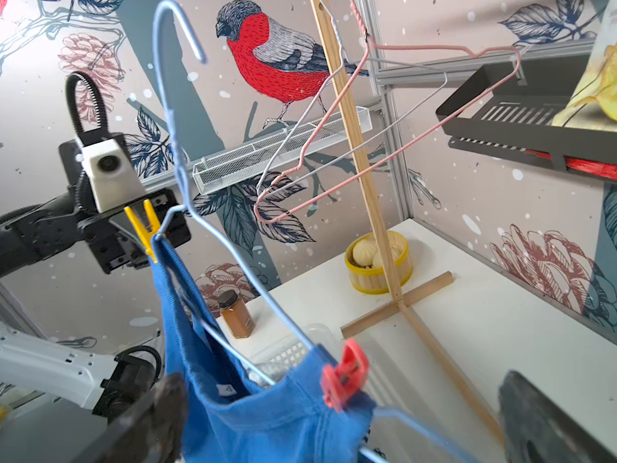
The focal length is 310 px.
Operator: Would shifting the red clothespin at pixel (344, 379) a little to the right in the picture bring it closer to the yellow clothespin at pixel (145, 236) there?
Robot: no
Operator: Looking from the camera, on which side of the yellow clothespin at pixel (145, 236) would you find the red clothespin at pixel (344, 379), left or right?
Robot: right
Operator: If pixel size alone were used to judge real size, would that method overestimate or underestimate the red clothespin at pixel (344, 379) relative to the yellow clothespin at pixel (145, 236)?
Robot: overestimate
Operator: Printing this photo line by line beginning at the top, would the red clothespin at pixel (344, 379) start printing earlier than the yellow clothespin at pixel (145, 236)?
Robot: no
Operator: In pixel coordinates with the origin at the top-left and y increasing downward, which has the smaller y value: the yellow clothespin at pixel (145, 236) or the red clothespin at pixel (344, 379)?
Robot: the yellow clothespin
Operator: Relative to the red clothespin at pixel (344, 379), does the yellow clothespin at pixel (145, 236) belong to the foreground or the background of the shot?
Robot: the background
